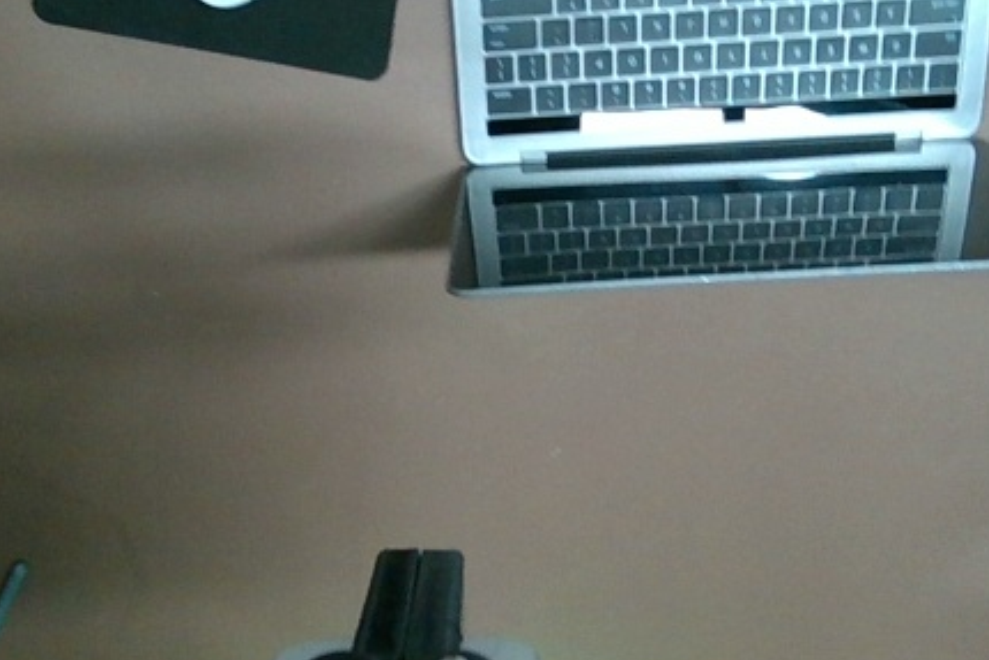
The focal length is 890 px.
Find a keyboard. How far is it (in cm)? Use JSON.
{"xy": [783, 19], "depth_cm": 49.6}
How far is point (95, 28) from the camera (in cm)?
51.0
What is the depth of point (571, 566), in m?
0.626
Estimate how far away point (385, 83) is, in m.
0.519
